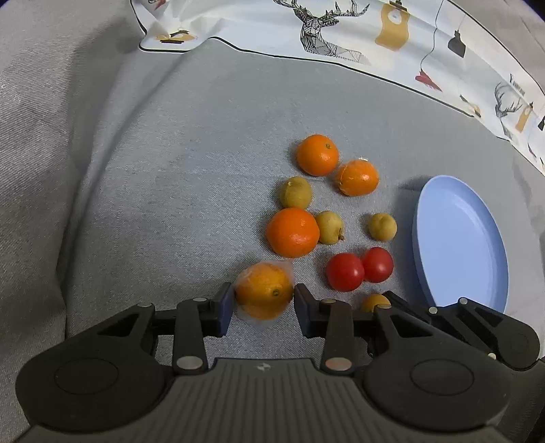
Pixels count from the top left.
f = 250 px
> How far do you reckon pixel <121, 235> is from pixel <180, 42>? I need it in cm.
28.1 cm.
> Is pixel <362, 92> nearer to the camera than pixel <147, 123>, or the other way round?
Pixel <147, 123>.
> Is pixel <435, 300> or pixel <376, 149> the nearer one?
Pixel <435, 300>.
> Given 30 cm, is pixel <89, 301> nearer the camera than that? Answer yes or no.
Yes.
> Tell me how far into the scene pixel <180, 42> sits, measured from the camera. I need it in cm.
26.9 cm.
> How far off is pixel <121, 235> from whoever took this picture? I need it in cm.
17.6 cm.
